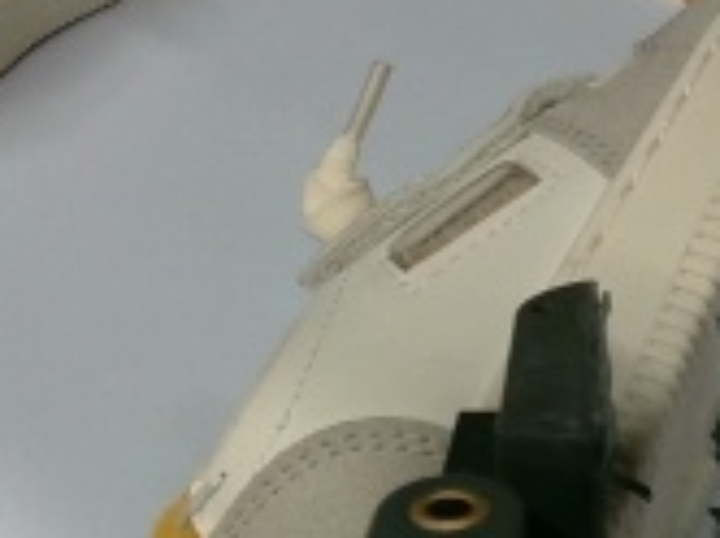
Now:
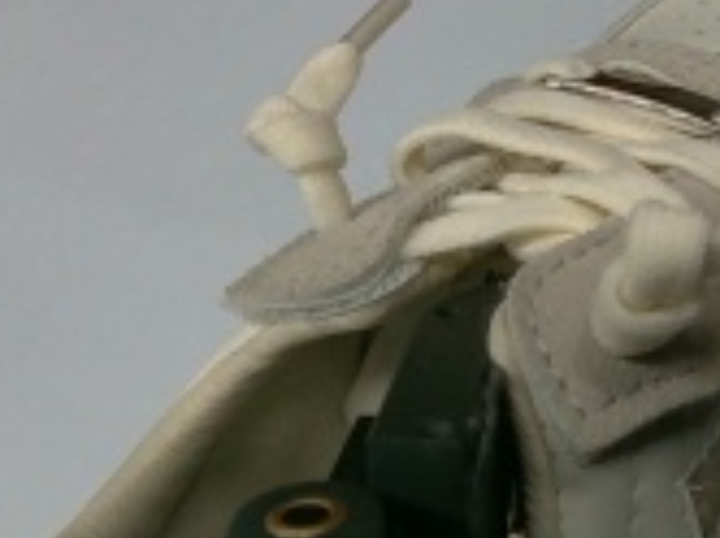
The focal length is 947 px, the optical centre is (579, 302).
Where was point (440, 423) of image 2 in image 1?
on the gripper
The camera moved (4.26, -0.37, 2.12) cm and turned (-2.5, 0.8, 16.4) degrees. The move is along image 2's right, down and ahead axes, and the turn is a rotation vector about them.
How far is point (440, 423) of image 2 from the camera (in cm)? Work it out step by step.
Match in image 1: it moves with the camera, so can't triangulate
Depth by eye ≈ 7.1 cm
